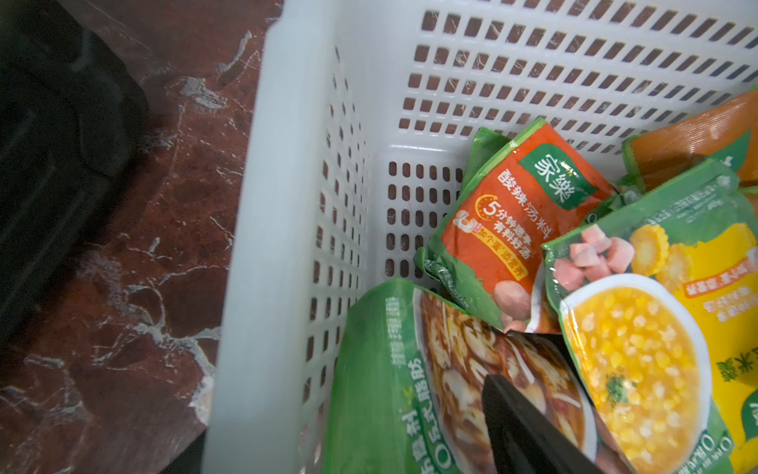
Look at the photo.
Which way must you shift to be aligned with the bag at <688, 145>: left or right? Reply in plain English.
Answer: I'd say right.
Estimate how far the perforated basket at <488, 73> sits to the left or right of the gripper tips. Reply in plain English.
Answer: It comes to 0.058 m to the right.
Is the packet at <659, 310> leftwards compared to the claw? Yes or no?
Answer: no
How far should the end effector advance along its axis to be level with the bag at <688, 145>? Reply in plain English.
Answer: 0.097 m ahead.
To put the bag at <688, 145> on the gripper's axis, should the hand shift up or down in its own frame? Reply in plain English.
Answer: It's up.
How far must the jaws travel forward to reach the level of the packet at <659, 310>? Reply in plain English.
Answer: The packet at <659, 310>: 0.037 m.
